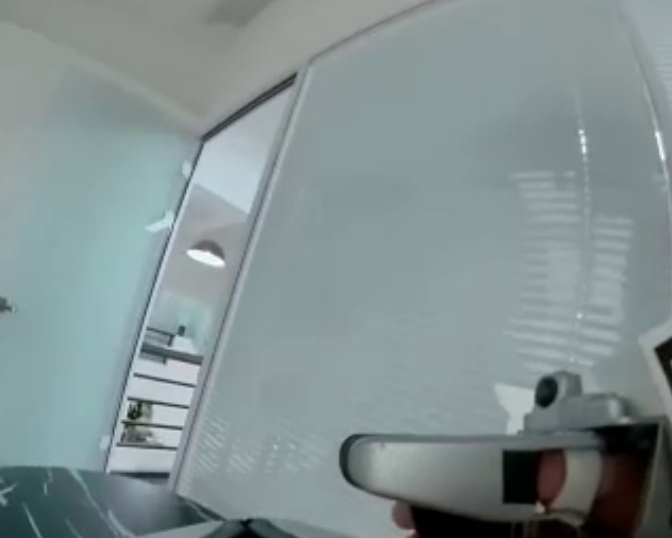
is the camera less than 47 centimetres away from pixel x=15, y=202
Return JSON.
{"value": false}
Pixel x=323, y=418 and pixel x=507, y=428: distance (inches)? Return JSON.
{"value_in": 15.2}
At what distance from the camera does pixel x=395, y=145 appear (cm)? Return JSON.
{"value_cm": 91.1}
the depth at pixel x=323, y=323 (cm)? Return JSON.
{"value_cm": 80.1}
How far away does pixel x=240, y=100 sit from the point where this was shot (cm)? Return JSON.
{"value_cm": 180.7}
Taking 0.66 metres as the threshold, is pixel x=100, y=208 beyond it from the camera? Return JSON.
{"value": true}
